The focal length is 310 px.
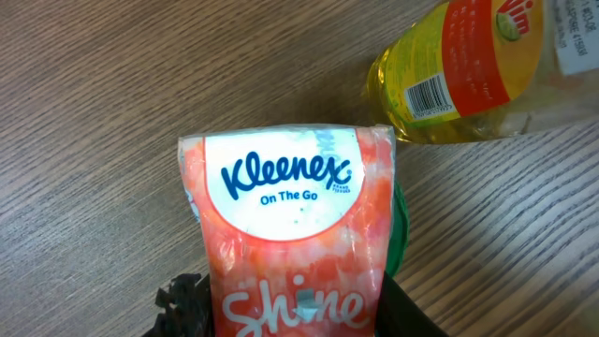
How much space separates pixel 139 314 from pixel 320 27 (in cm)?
20.3

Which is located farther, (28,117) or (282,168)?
(28,117)

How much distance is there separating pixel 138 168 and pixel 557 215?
28.0 centimetres

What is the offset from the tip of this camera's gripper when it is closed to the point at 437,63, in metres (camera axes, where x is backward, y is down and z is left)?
(-0.024, -0.076, -0.055)

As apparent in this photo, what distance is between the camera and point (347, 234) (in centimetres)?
7.1

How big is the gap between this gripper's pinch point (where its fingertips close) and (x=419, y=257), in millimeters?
134

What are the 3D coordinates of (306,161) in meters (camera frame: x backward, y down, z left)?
(-0.071, -0.002, -0.001)

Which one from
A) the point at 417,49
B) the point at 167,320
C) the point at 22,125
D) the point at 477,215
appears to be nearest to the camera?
the point at 167,320

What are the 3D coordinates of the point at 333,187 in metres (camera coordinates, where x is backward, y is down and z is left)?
(-0.072, 0.004, -0.008)

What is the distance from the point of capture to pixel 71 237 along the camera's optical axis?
0.171m

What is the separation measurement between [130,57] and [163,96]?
0.028m

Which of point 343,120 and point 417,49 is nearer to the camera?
point 417,49

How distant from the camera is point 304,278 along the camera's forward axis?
0.069 meters

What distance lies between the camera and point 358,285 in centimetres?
7.1

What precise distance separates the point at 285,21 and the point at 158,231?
14.7cm

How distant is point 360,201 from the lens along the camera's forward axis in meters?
0.073

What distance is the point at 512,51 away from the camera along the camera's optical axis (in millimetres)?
86

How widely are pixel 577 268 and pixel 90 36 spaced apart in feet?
1.156

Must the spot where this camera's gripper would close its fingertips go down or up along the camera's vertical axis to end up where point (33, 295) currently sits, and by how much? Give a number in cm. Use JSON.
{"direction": "down", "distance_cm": 3.7}

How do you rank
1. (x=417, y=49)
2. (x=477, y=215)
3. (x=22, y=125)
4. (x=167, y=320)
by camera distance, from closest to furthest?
(x=167, y=320) < (x=417, y=49) < (x=22, y=125) < (x=477, y=215)

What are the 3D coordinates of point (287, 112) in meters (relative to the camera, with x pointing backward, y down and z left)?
(-0.185, -0.035, 0.008)

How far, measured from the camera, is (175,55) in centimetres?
17.6

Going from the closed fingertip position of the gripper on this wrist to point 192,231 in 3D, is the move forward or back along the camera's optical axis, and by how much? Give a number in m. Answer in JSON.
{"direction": "forward", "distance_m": 0.085}

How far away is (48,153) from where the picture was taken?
0.169m

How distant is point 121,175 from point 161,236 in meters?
0.042

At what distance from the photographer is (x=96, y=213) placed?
0.566 feet

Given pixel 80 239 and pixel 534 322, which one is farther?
pixel 534 322
